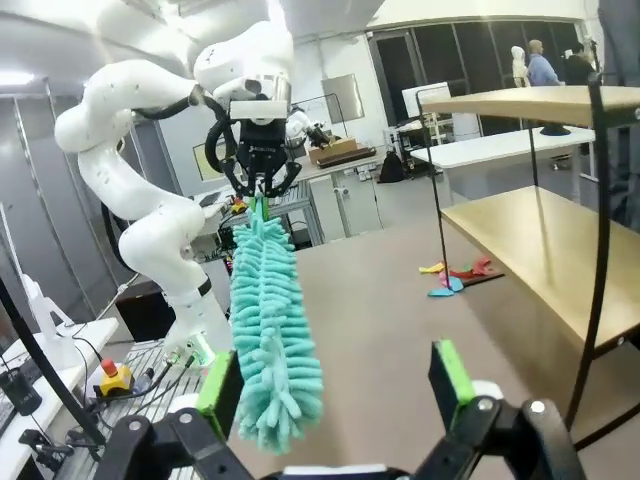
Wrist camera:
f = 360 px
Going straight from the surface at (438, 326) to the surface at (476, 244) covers 7.8 in.
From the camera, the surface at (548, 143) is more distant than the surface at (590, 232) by 41.0 in.
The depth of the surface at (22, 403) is 24.2 in.
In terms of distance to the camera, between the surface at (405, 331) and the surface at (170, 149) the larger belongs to the surface at (170, 149).
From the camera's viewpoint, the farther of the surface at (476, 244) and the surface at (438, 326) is the surface at (438, 326).
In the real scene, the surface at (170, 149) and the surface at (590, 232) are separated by 224.0 in, point to point.
